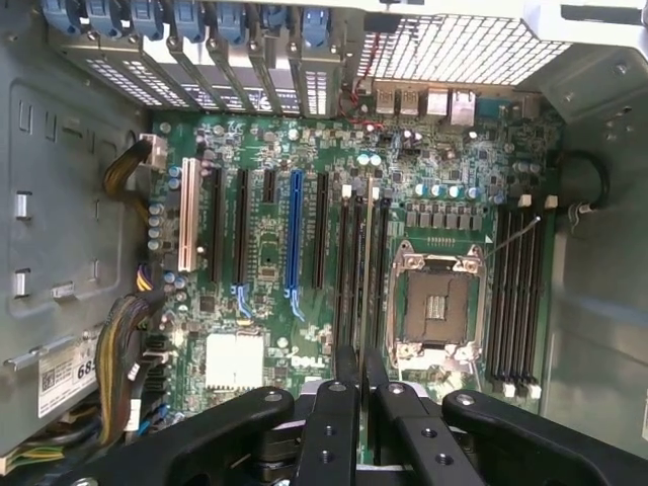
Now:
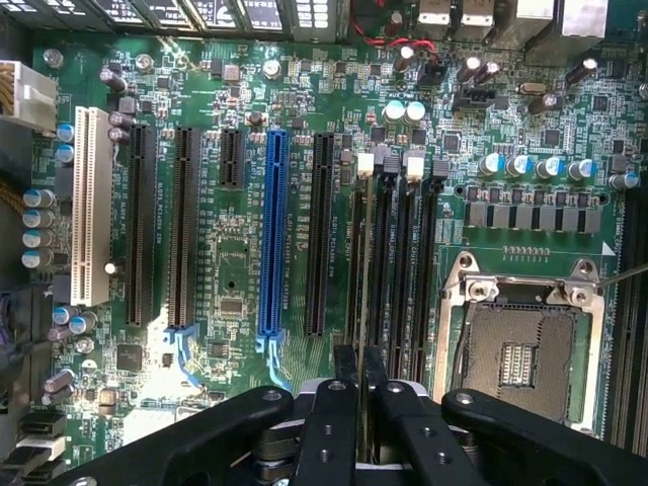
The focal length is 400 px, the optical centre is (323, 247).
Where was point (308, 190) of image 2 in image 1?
[314, 205]
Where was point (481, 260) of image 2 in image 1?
[415, 245]
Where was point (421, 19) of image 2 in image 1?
[378, 110]
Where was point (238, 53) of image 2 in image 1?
[273, 124]
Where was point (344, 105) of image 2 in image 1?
[335, 155]
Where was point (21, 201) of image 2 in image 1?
[146, 211]
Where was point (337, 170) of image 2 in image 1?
[331, 193]
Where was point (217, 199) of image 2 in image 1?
[260, 210]
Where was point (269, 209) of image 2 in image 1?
[292, 215]
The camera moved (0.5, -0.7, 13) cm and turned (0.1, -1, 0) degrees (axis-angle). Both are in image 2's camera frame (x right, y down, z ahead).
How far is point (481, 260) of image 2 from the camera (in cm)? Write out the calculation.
Match in image 1: (415, 245)
Lens distortion: small
Without the rotation = (415, 245) rotated by (-0.1, 1, 0) degrees = (422, 246)
Parallax in x = 422 - 481 = -59 px
Pixels from centre = 422 - 323 = 99 px
Depth = (focal length * move right - pixels from centre * move ahead) / parallax = (400 * 0.5 - 99 * 13) / (-59) = (200 - 1287) / (-59) = -1087 / (-59) = 18.4 cm
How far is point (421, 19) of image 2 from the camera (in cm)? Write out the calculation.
Match in image 1: (378, 110)
Lens distortion: small
Without the rotation = (378, 110) rotated by (-0.1, 1, 0) degrees = (385, 110)
Parallax in y = 110 - 19 = 91 px
Pixels from centre = 110 - 247 = -137 px
Depth = (focal length * move down - pixels from centre * move ahead) / parallax = (400 * (-0.7) - (-137) * 13) / 91 = (-280 - (-1781)) / 91 = 1501 / 91 = 16.5 cm
